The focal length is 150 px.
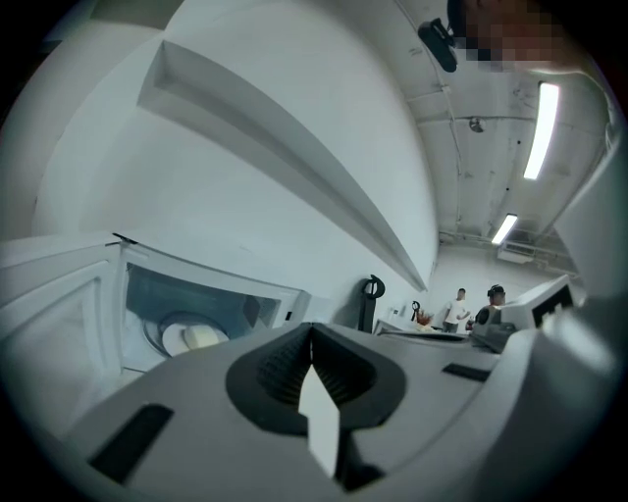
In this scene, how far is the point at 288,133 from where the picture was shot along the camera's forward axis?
0.440m

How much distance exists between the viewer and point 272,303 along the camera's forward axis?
0.311 m

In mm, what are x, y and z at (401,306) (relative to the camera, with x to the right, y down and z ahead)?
(1379, 889, 2042)

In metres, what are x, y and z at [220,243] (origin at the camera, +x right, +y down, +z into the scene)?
(-0.305, -0.021, 0.436)

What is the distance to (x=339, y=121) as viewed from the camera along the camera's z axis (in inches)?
18.64

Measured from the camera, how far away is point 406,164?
1022 mm

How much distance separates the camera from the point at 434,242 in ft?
8.621

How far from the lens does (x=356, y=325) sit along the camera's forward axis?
1.132 meters

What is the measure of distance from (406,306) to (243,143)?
118.72 inches

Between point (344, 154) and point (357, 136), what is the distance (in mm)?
159

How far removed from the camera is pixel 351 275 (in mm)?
942

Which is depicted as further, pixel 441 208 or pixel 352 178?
pixel 441 208

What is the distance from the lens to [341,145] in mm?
505

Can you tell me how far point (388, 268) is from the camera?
134.6cm

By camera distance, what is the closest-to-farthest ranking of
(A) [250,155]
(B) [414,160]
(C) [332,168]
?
(A) [250,155], (C) [332,168], (B) [414,160]

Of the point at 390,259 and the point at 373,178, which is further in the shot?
the point at 390,259

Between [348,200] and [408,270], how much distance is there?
1.678m

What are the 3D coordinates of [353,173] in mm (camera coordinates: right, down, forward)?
(168, -325, 571)

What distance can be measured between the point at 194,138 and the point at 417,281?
325.0 cm

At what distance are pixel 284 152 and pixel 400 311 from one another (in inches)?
100.79

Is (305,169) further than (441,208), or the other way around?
(441,208)

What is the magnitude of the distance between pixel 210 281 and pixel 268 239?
360mm

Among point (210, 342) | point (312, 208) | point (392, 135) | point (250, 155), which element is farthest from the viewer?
point (392, 135)
